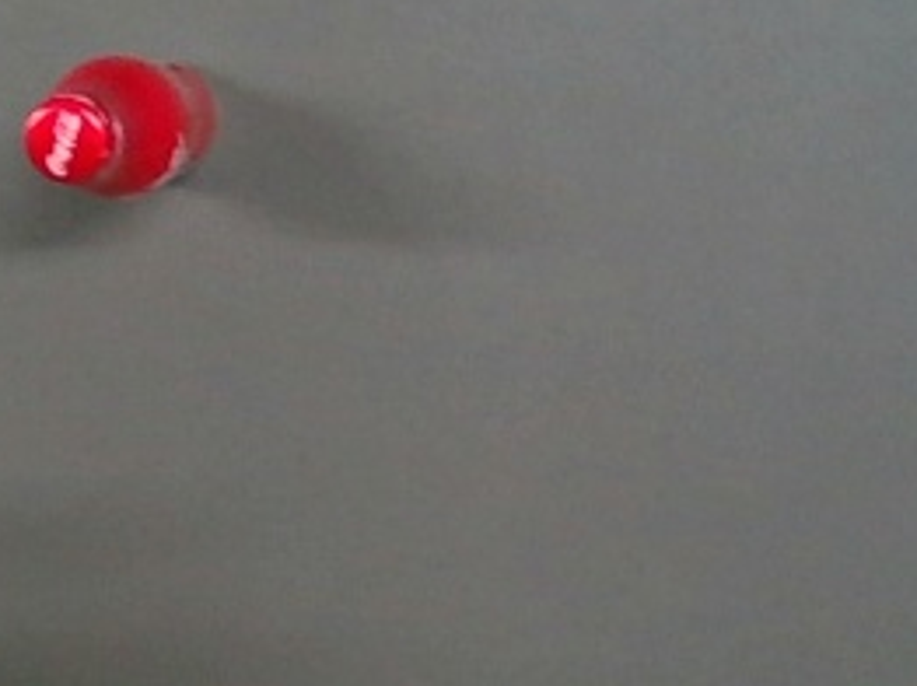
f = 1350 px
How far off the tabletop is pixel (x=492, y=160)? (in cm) 0.0 cm
